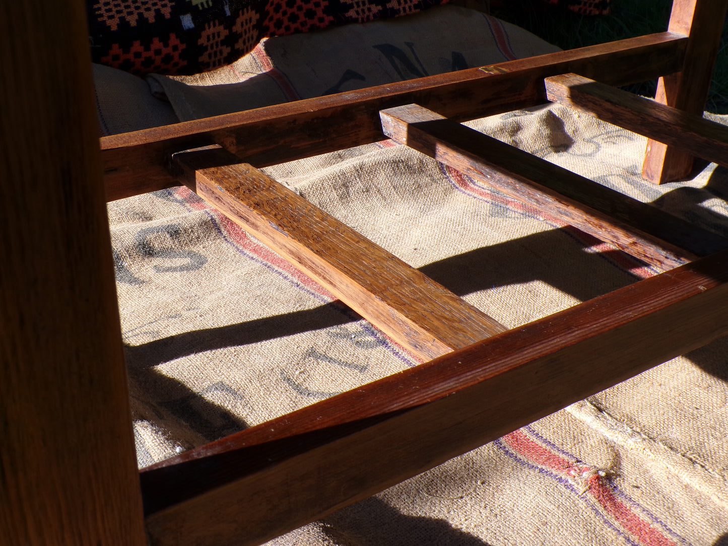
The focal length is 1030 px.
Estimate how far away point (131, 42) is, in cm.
112.4
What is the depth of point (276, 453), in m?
0.517
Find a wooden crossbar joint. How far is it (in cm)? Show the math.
Location: (362, 111)
Opposite edges: (105, 167), (685, 41)
Span in pixels = √((685 − 105)² + (167 − 41)²) = 594 px
True span ≈ 48.0 cm
Distance from the camera = focal length × true span ÷ span in pixels = 1030 × 48.0 ÷ 594 = 83.2 cm
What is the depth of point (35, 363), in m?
0.460
